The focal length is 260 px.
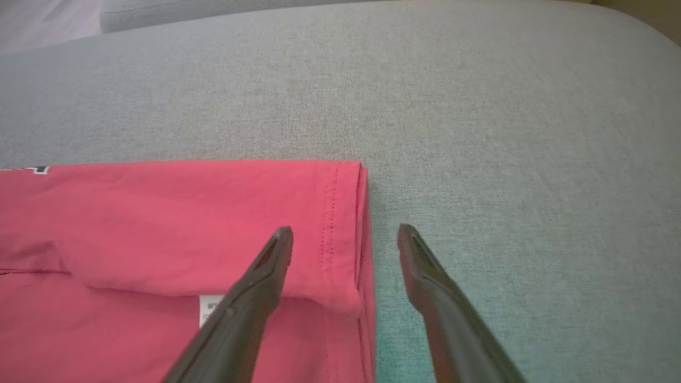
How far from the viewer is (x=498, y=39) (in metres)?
0.242

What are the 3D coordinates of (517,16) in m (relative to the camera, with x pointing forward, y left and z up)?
(0.269, -0.189, 0.211)

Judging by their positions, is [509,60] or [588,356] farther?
[509,60]

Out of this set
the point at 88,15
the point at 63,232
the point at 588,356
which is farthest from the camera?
the point at 88,15

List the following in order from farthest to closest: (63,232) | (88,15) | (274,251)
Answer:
(88,15) > (63,232) > (274,251)

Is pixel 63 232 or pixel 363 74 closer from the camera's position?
pixel 63 232

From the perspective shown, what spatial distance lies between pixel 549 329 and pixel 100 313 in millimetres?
241

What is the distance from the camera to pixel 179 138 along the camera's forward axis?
0.195 meters

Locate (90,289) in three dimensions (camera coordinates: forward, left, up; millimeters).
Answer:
(145, 145, -44)

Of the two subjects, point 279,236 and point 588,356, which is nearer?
point 279,236

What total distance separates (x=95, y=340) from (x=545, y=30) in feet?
1.437

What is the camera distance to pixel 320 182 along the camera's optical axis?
0.149 m

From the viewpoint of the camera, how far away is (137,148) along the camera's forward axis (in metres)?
0.194

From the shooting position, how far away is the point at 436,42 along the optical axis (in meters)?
0.241

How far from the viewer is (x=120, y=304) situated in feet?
0.461

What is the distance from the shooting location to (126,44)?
28.2 centimetres

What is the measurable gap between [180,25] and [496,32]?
34.8 centimetres

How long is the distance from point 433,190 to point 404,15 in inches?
8.80

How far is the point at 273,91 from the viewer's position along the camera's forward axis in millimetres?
213

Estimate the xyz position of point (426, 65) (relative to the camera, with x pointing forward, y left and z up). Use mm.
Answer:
(223, -74, 128)

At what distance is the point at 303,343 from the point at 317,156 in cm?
11.6

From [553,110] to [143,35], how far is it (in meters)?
0.422

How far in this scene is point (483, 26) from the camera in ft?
0.839
